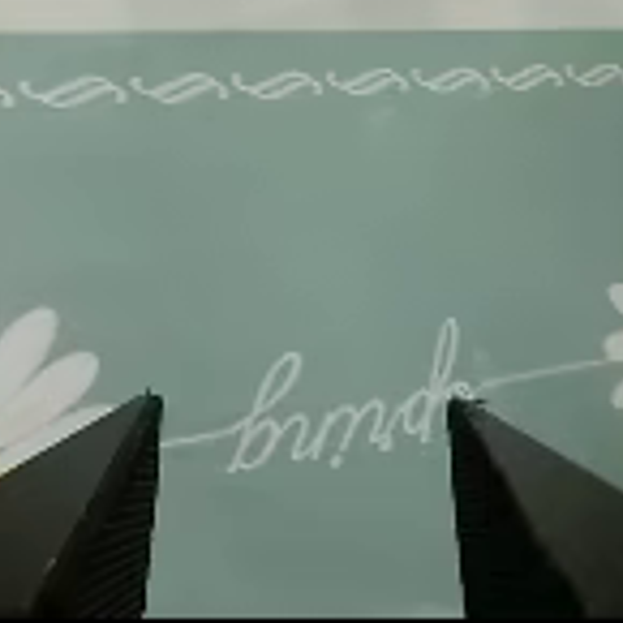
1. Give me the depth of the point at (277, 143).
approx. 34.2 centimeters
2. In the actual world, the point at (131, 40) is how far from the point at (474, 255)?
approx. 14.5 centimeters
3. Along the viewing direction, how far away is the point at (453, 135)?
approx. 37.3 centimeters
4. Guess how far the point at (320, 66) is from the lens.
approx. 34.9 centimeters
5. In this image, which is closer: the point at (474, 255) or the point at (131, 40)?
the point at (131, 40)
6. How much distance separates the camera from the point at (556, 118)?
approx. 39.4 centimeters
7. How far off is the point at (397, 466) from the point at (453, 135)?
approx. 12.1 centimeters
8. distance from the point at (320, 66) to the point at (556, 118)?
approx. 10.2 centimeters
